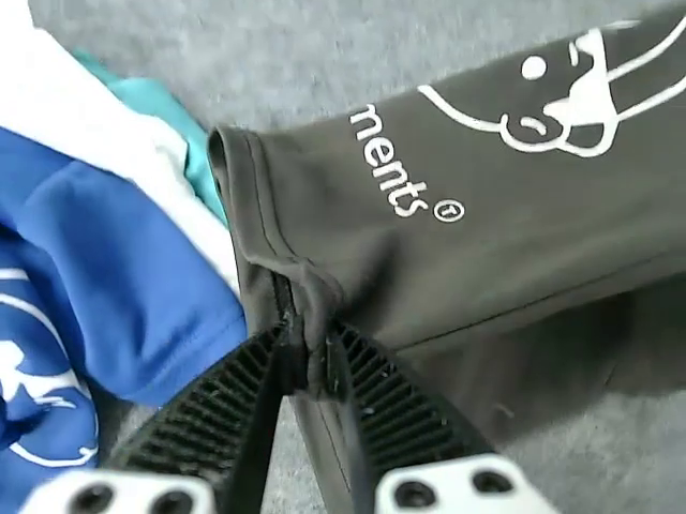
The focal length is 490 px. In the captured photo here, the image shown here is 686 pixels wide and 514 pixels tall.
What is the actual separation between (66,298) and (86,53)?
14.2cm

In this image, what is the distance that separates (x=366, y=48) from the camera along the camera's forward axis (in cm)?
24.8

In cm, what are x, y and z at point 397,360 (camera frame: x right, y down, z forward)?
(1.4, 2.4, 10.7)

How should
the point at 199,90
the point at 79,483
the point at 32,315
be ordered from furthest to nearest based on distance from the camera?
the point at 199,90, the point at 32,315, the point at 79,483

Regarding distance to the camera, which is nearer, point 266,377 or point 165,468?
point 165,468

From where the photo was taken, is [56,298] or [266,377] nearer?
[266,377]

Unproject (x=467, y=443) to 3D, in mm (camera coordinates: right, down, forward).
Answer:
(23, 33, 83)

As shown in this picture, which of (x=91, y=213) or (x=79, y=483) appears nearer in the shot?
(x=79, y=483)

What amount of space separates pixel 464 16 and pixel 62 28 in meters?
0.213

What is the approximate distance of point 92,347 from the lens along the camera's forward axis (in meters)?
0.190

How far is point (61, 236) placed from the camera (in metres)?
0.191

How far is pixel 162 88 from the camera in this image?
24.1cm

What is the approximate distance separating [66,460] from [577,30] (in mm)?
299

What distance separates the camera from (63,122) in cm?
21.2

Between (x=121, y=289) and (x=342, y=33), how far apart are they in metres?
0.165

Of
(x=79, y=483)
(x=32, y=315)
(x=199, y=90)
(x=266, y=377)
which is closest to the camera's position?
(x=79, y=483)

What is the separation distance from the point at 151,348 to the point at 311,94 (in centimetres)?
14.2

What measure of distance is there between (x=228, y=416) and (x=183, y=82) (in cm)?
20.3

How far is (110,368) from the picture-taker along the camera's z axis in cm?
19.3

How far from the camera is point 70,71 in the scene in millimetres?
222

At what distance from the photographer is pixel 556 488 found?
0.707 ft

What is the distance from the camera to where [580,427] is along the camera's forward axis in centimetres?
21.7

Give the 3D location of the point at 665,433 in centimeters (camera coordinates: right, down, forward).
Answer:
(14.6, 8.0, 21.2)
